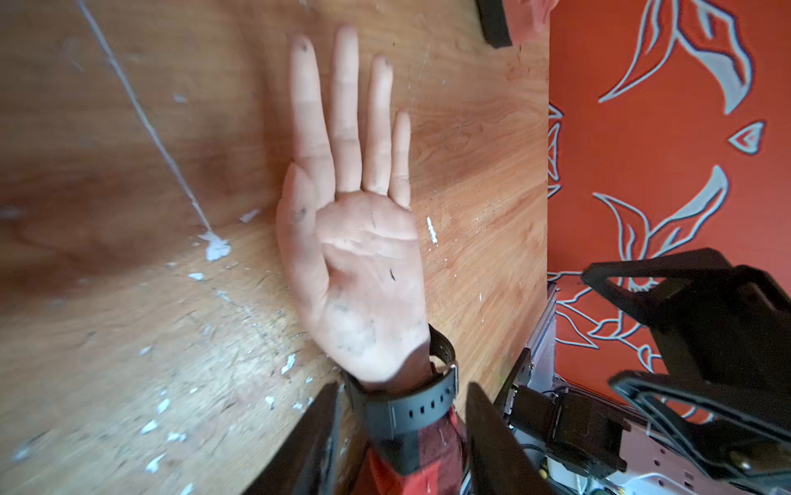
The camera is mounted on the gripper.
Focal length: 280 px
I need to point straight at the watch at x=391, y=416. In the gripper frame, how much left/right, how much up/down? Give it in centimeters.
Left 0.5 centimeters, down 6.1 centimeters.
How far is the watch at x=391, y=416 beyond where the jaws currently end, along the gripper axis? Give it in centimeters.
3.2 centimeters.
